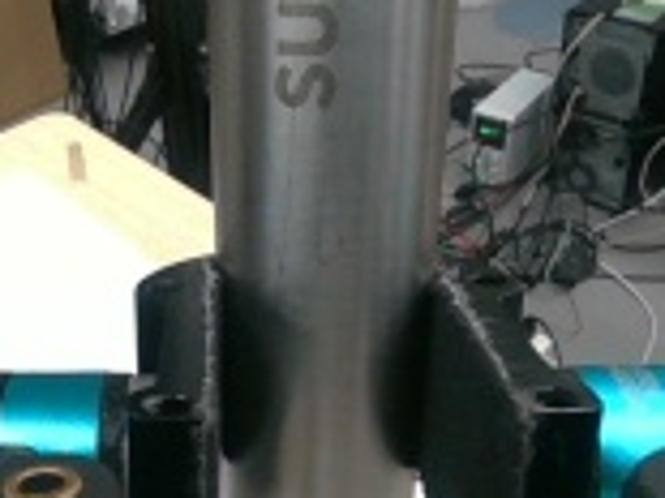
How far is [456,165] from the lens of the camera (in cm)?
191.1

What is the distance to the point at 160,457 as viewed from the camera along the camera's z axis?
0.238 ft

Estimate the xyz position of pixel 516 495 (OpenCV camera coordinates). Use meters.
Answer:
(0.015, 0.020, 0.077)

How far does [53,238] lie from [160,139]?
1.028 meters

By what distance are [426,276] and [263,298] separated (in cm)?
1.7

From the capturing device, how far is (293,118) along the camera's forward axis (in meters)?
0.092

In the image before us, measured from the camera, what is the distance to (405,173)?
9.5cm

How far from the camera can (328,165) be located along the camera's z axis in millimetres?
93

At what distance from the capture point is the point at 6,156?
2.553ft

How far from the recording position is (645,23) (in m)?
1.573

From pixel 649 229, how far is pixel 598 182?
12.2 cm

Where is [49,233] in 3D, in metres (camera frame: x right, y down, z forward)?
(-0.206, -0.011, 0.658)

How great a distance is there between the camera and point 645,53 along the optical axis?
158.6 cm

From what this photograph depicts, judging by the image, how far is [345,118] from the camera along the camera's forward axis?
3.61 inches

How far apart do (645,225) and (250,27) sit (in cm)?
175.1

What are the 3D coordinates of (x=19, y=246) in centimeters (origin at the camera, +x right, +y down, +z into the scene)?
(-22.4, -0.2, 64.6)

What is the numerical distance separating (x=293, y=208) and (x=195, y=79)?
1.498 meters

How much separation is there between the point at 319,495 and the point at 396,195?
0.033 meters
